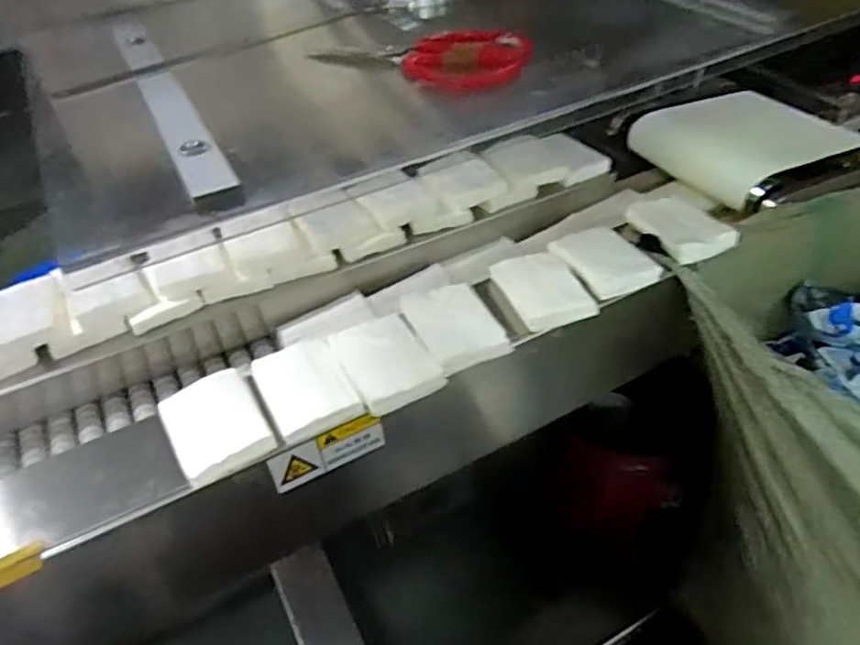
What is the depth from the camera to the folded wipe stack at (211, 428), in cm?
55.4
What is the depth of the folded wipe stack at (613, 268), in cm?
67.9
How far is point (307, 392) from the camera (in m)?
0.565
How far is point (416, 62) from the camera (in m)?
0.510
